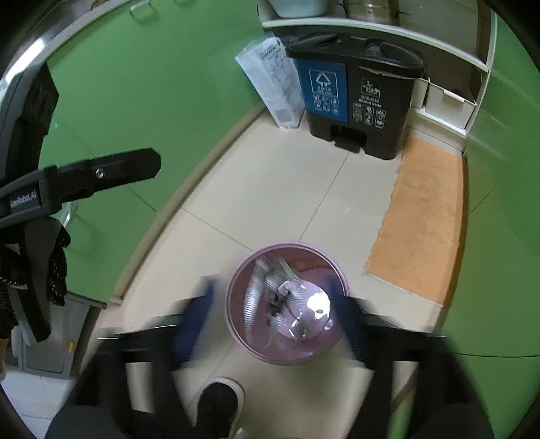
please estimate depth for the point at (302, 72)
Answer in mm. ~494 mm
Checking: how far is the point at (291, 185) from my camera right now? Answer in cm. ~66.6 cm
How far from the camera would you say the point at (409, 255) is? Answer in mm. ~478 mm
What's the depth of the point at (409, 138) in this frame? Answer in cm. ~64.6 cm
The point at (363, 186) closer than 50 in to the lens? yes
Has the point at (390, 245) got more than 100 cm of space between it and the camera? no
